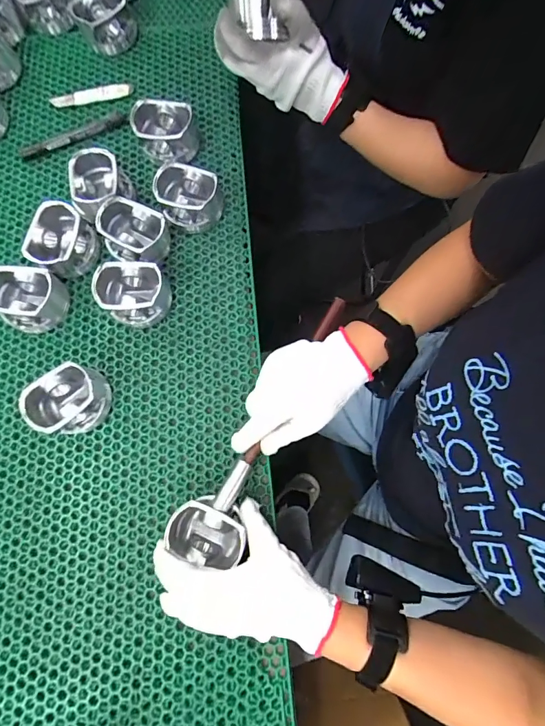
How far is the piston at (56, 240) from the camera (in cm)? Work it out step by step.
Edges: (29, 224), (98, 259)
Actual span ≈ 9.2 cm
Apparent span = √((98 − 29)² + (259 − 224)²) = 77 px
Focal length ≈ 390 px
Distance from the camera = focal length × actual span ÷ apparent span = 390 × 9.2 ÷ 77 = 46.6 cm
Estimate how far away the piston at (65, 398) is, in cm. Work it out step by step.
Edges: (18, 398), (112, 398)
Actual span ≈ 10.1 cm
Apparent span = 112 − 18 = 94 px
Distance from the camera = focal length × actual span ÷ apparent span = 390 × 10.1 ÷ 94 = 41.9 cm
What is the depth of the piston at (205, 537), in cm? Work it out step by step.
Edges: (164, 534), (246, 534)
Actual span ≈ 8.2 cm
Apparent span = 246 − 164 = 82 px
Distance from the camera = focal length × actual span ÷ apparent span = 390 × 8.2 ÷ 82 = 39.0 cm
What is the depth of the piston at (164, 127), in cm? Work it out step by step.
Edges: (131, 128), (198, 129)
Actual span ≈ 8.6 cm
Apparent span = √((198 − 131)² + (129 − 128)²) = 67 px
Distance from the camera = focal length × actual span ÷ apparent span = 390 × 8.6 ÷ 67 = 50.1 cm
